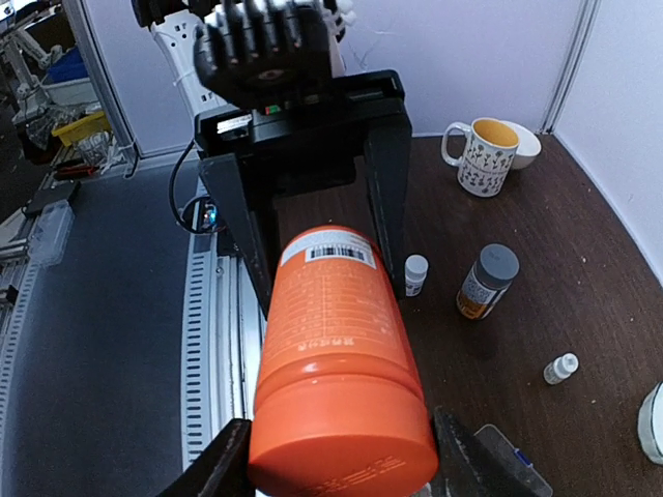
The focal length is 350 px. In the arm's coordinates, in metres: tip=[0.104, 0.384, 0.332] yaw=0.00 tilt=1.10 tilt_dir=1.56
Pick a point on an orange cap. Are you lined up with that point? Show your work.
Orange cap: pixel (342, 450)
Going straight down, the gripper lands at: (342, 434)
Error right in the picture ~ 0.000 m
Error up in the picture ~ -0.008 m
Picture right, in the arm's axes = (cos(yaw), sin(yaw)) = (cos(0.00), sin(0.00)) = (1.000, 0.000)
Picture up, in the arm's axes = (-sin(yaw), cos(yaw)) = (0.000, 1.000)
Move = error right * picture right + error up * picture up = 0.000 * (1.000, 0.000) + (-0.008) * (0.000, 1.000) = (0.000, -0.008) m
Goal = tip + move = (0.104, 0.384) + (0.000, -0.008) = (0.104, 0.376) m
Distance to move = sqrt(0.000**2 + (-0.008)**2) = 0.008 m
Lined up (within 0.02 m)? 0.008 < 0.02, so yes
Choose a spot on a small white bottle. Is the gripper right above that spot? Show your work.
Small white bottle: pixel (414, 273)
Going straight down, the gripper lands at: (342, 434)
Error right in the picture ~ 0.097 m
Error up in the picture ~ 0.233 m
Picture right, in the arm's axes = (cos(yaw), sin(yaw)) = (cos(0.00), sin(0.00)) = (1.000, 0.000)
Picture up, in the arm's axes = (-sin(yaw), cos(yaw)) = (0.000, 1.000)
Move = error right * picture right + error up * picture up = 0.097 * (1.000, 0.000) + 0.233 * (0.000, 1.000) = (0.097, 0.233) m
Goal = tip + move = (0.104, 0.384) + (0.097, 0.233) = (0.201, 0.617) m
Distance to move = sqrt(0.097**2 + 0.233**2) = 0.252 m
Lined up (within 0.02 m)? 0.252 >= 0.02, so no
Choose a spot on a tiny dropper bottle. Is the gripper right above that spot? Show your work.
Tiny dropper bottle: pixel (559, 369)
Going straight down, the gripper lands at: (342, 434)
Error right in the picture ~ 0.279 m
Error up in the picture ~ 0.094 m
Picture right, in the arm's axes = (cos(yaw), sin(yaw)) = (cos(0.00), sin(0.00)) = (1.000, 0.000)
Picture up, in the arm's axes = (-sin(yaw), cos(yaw)) = (0.000, 1.000)
Move = error right * picture right + error up * picture up = 0.279 * (1.000, 0.000) + 0.094 * (0.000, 1.000) = (0.279, 0.094) m
Goal = tip + move = (0.104, 0.384) + (0.279, 0.094) = (0.383, 0.478) m
Distance to move = sqrt(0.279**2 + 0.094**2) = 0.294 m
Lined up (within 0.02 m)? 0.294 >= 0.02, so no
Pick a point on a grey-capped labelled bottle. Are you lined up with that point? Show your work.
Grey-capped labelled bottle: pixel (487, 281)
Going straight down, the gripper lands at: (342, 434)
Error right in the picture ~ 0.173 m
Error up in the picture ~ 0.195 m
Picture right, in the arm's axes = (cos(yaw), sin(yaw)) = (cos(0.00), sin(0.00)) = (1.000, 0.000)
Picture up, in the arm's axes = (-sin(yaw), cos(yaw)) = (0.000, 1.000)
Move = error right * picture right + error up * picture up = 0.173 * (1.000, 0.000) + 0.195 * (0.000, 1.000) = (0.173, 0.195) m
Goal = tip + move = (0.104, 0.384) + (0.173, 0.195) = (0.277, 0.579) m
Distance to move = sqrt(0.173**2 + 0.195**2) = 0.261 m
Lined up (within 0.02 m)? 0.261 >= 0.02, so no
